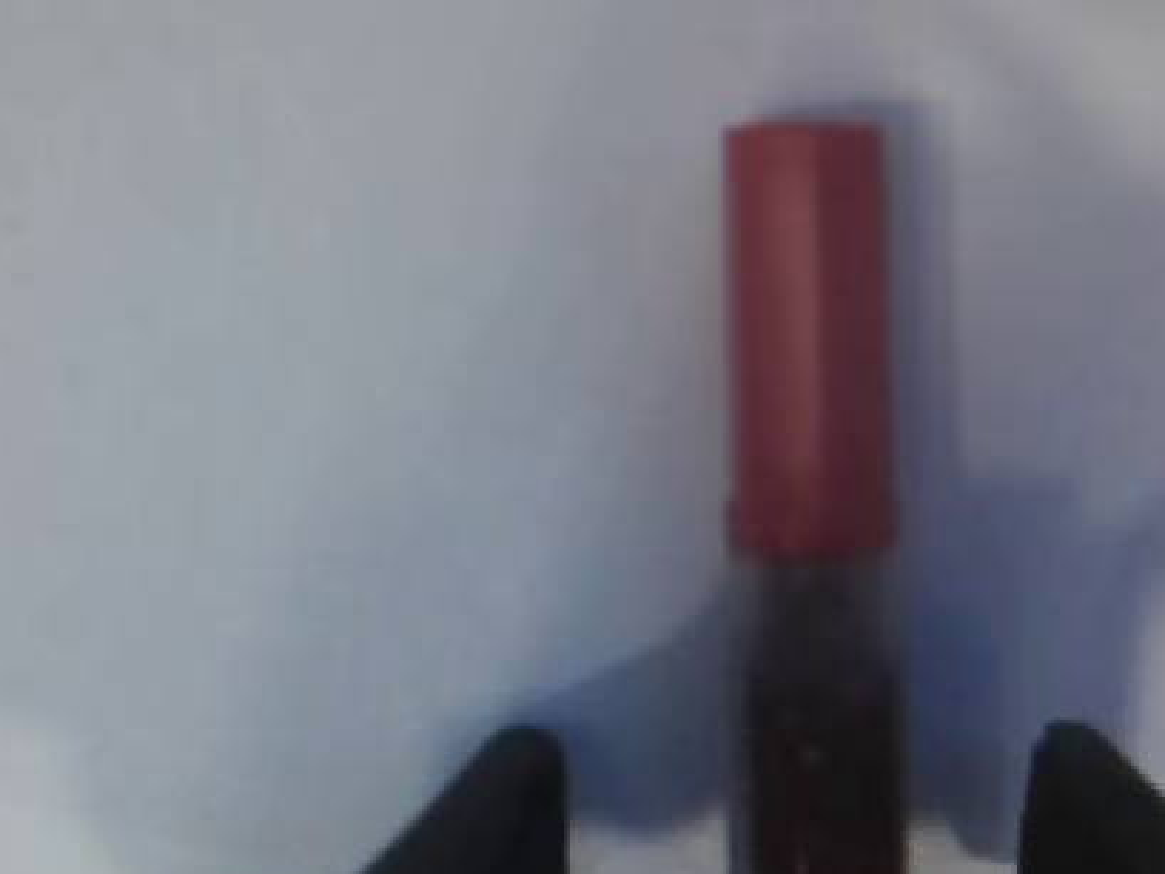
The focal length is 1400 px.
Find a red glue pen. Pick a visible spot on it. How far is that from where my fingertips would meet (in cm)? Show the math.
Where the fingertips would meet: pixel (790, 823), depth ≈ 12.0 cm
Red glue pen: pixel (816, 829), depth ≈ 10.6 cm
Forward = object depth − fingertip depth = 10.6 − 12.0 = -1.4 cm
Right of the fingertips ≈ 0.2 cm
Down from the fingertips ≈ -0.3 cm
Total distance = √(forward² + right² + down²) = √((-1.4)² + 0.2² + (-0.3)²) = 1.4 cm
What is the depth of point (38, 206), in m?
0.102
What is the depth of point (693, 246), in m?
0.108
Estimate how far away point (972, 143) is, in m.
0.109
